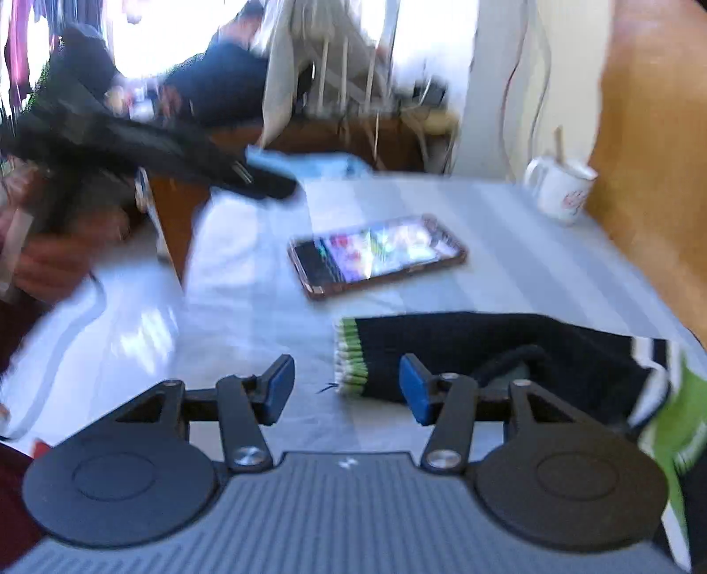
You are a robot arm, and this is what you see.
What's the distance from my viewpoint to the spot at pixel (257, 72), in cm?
Around 51.3 centimeters.
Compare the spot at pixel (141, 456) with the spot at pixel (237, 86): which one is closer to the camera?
The spot at pixel (141, 456).
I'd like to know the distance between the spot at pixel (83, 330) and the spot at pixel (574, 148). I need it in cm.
Around 135.9 centimeters.
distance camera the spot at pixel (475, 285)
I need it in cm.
Around 25.7 centimeters.
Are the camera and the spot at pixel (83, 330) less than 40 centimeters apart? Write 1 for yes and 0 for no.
0
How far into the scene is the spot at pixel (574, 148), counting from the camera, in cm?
Around 44.2 centimeters.
